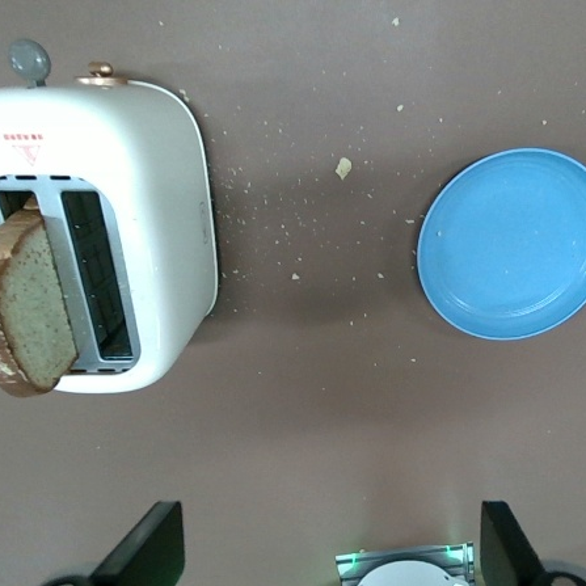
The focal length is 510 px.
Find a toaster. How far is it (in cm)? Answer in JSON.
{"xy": [106, 150], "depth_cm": 32.2}
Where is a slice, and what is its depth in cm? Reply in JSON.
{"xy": [13, 311], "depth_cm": 30.4}
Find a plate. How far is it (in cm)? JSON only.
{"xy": [517, 236], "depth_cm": 51.6}
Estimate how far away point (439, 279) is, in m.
0.53
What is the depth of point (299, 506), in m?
0.67
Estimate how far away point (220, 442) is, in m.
0.62
